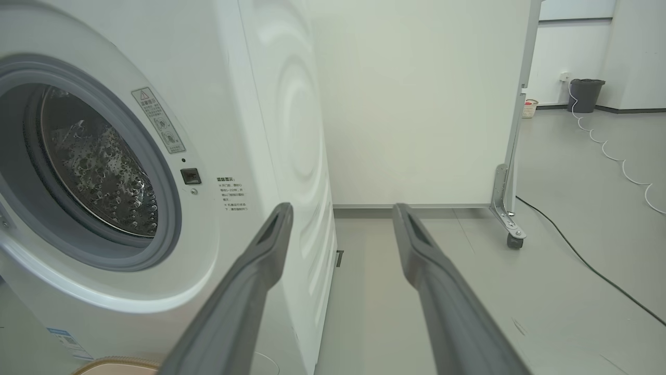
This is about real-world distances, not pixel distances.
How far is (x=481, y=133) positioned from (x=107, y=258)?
1.005 meters

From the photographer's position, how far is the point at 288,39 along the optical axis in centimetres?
40.8

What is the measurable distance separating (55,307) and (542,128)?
116.31 inches

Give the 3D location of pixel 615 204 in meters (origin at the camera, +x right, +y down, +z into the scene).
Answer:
(1.112, -0.006, 0.949)

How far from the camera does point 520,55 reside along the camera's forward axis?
2.322 ft

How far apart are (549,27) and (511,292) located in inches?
128.08

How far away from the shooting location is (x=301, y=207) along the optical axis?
1.496ft

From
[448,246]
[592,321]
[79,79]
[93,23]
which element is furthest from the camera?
[448,246]

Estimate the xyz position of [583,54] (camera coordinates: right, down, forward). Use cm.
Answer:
(262.0, -159.0, 251.8)

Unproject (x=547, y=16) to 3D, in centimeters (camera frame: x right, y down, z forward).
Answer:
(213.0, -188.9, 239.5)

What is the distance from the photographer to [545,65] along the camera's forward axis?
264.1cm

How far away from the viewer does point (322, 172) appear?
66.9cm

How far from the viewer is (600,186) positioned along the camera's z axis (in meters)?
1.094

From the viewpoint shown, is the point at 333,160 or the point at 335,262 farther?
the point at 333,160

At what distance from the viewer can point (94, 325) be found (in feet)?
1.538

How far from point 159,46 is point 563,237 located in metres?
1.129

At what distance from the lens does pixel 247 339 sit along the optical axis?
65 millimetres

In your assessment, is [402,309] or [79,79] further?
[402,309]

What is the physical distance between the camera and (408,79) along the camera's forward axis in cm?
78.0

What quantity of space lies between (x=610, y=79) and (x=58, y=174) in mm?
4081

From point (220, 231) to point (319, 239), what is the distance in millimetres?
304

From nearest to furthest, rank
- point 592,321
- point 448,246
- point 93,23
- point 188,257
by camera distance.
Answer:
1. point 93,23
2. point 188,257
3. point 592,321
4. point 448,246

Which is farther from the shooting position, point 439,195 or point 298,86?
point 439,195
